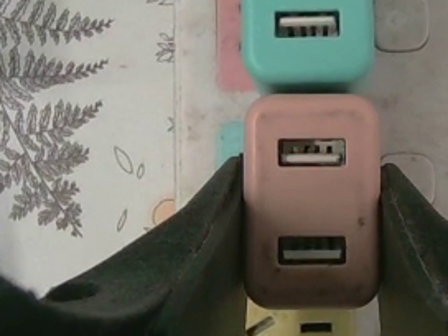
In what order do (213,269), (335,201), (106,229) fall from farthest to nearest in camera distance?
(106,229) > (335,201) > (213,269)

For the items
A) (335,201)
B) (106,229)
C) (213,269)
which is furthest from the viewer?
(106,229)

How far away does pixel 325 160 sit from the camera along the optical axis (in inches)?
4.64

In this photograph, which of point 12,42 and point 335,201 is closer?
point 335,201

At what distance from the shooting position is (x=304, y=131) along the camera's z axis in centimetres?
11.7

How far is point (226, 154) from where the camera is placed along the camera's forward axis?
0.164 m

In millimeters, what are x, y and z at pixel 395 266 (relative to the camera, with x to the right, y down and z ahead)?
(23, 13, 86)

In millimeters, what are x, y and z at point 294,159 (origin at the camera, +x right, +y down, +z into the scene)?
(13, -2, 118)

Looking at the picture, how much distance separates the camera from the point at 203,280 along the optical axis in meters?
0.084

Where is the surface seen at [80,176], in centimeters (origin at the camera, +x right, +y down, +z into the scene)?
(-4.3, 0.2, 20.7)

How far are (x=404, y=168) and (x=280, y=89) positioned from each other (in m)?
0.055

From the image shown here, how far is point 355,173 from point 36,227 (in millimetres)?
122

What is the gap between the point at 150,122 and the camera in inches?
8.00

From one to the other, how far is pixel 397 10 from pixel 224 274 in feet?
0.341

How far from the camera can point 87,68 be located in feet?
0.675

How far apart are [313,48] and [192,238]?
0.133ft

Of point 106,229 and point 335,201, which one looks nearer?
point 335,201

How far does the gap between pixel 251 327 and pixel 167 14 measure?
0.469ft

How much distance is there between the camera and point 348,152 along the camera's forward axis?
0.117 m

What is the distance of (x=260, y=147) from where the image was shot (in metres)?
0.118

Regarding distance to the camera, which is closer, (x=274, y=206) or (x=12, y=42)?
(x=274, y=206)

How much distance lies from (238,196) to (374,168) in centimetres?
2.6

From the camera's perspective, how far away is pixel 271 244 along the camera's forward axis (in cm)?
9.7
